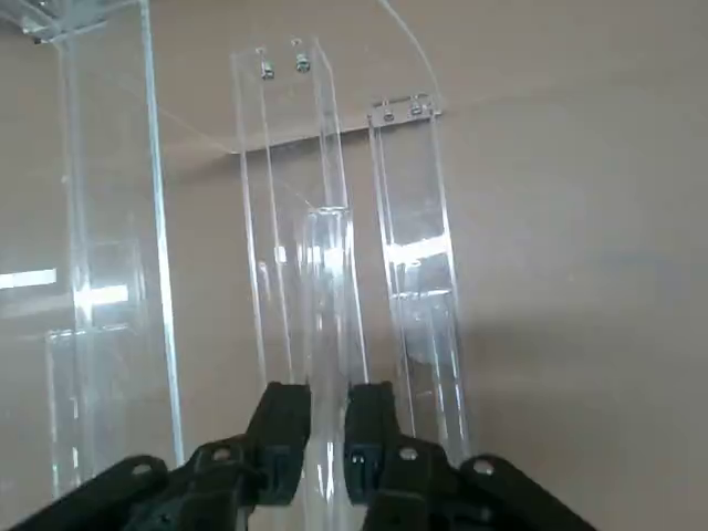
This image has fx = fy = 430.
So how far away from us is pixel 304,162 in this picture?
31.1 cm
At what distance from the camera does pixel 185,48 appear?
33.7 cm
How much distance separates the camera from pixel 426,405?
28.8 cm
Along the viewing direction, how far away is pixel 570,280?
27.2 cm
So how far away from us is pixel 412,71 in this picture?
29.8 cm
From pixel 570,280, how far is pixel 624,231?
4.4 cm
